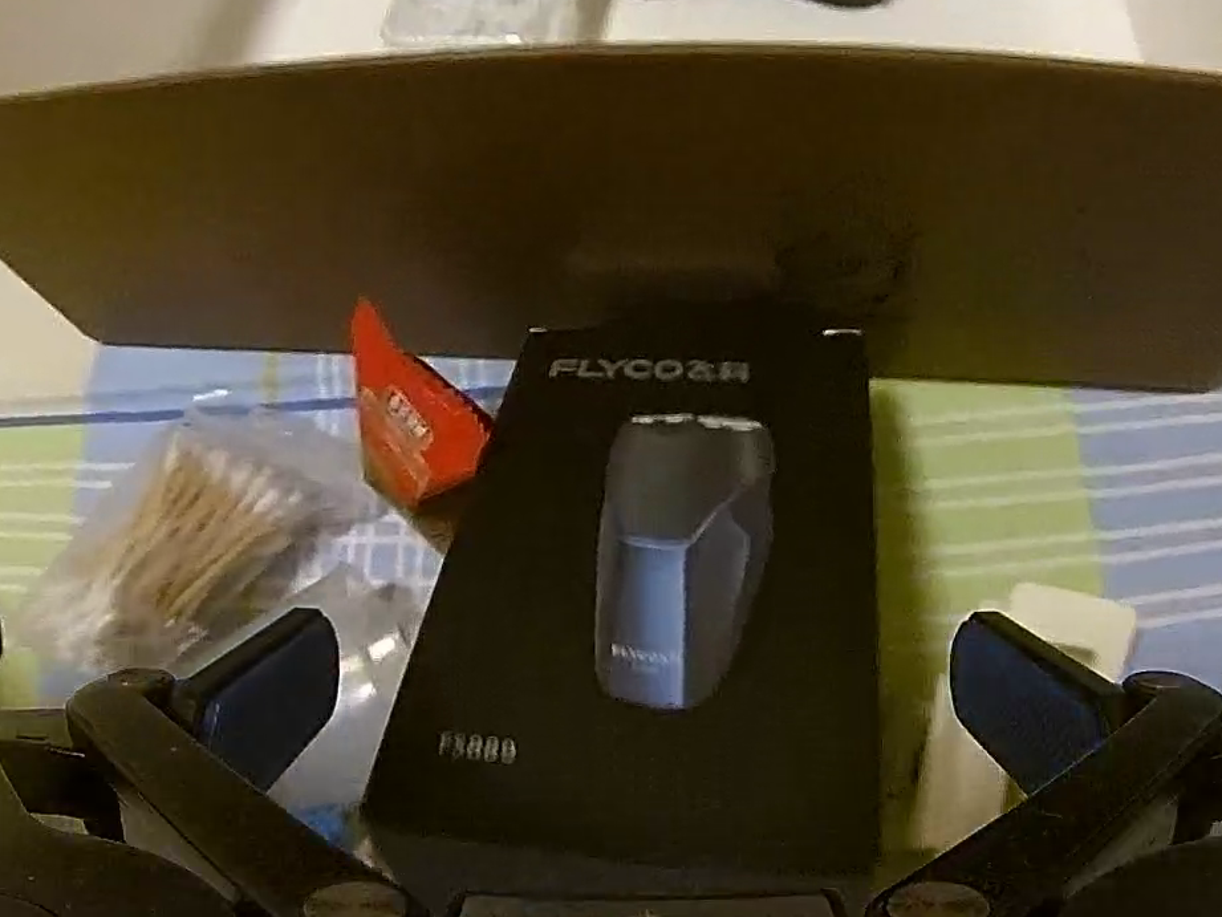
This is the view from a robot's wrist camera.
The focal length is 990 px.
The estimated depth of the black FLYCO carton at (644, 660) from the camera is 15.4 centimeters.
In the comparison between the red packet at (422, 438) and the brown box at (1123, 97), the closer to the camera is the brown box.
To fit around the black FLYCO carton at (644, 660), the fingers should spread 7.7 centimeters.
